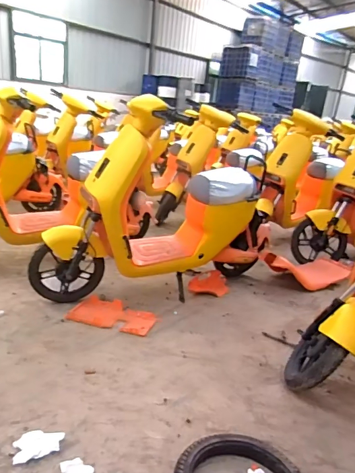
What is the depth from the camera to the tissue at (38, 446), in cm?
113.6
